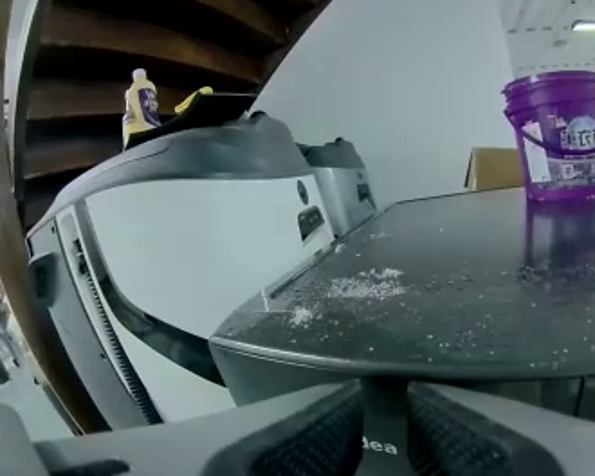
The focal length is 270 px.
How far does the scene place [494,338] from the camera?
3.46 inches

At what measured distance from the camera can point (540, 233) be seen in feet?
0.580

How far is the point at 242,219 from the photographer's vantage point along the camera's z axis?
1.426 ft

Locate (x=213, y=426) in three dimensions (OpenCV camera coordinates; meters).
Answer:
(-0.027, 0.052, 0.070)

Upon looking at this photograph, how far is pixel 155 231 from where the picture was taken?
0.406 m

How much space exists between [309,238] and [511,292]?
453mm

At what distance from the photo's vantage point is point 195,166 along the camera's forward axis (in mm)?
417

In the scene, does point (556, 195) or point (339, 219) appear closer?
point (556, 195)

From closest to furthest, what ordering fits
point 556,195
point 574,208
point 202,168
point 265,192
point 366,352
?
point 366,352
point 574,208
point 556,195
point 202,168
point 265,192

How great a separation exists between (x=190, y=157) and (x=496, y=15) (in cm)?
177.0

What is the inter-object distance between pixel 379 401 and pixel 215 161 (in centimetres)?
41.3

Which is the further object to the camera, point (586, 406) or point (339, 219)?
point (339, 219)

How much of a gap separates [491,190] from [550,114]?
10.42 inches

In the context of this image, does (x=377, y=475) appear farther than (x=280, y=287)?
No

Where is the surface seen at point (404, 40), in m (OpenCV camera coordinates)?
(0.512, -1.105, 1.242)

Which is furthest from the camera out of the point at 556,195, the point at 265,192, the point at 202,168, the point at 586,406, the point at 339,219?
the point at 339,219

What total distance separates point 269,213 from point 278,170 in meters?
0.102

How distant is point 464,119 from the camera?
48.11 inches

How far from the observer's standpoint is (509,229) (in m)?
0.211

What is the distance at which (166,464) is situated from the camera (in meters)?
0.054

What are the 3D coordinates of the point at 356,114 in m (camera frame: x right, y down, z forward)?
(0.298, -0.697, 1.441)

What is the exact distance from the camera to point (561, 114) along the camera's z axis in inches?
8.70

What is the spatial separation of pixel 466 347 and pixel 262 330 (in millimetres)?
119
